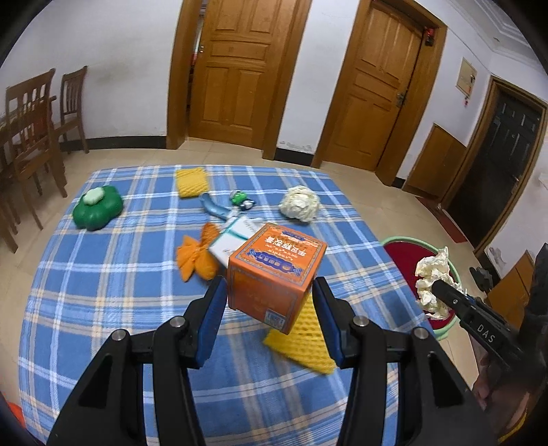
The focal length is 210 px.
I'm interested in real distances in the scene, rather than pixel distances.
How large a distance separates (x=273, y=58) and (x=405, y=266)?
69.89 inches

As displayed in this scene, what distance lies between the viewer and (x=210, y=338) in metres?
0.078

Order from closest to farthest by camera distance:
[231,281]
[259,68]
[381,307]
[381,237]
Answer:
[231,281]
[381,307]
[381,237]
[259,68]

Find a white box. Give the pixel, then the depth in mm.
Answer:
(229,240), 193 mm

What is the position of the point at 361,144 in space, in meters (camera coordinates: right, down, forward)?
(0.948, -0.867, 1.970)

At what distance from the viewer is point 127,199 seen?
0.296m

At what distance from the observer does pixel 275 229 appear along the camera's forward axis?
0.434ft

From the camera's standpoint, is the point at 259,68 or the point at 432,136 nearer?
the point at 259,68

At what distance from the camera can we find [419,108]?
4.657 feet

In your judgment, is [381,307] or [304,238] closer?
[304,238]

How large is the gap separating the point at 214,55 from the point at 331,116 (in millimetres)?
1186

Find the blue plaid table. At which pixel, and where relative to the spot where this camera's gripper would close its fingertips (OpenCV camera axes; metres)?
(103, 292), offset (-0.193, 0.040, 0.046)

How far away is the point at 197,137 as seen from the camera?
6.199 feet

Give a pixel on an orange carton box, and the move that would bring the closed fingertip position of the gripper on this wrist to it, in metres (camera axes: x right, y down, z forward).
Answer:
[274, 271], offset (0.002, -0.012, -0.026)

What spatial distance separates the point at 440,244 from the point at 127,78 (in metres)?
3.081

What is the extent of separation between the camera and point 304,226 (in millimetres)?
330

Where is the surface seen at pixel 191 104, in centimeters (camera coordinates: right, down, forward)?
(-76.5, -117.8, 167.4)

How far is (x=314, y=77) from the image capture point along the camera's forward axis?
131.1 centimetres

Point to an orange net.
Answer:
(197, 256)

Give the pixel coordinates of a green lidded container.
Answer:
[98,208]

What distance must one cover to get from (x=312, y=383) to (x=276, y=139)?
1.762 metres

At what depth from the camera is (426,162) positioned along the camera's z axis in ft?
5.913
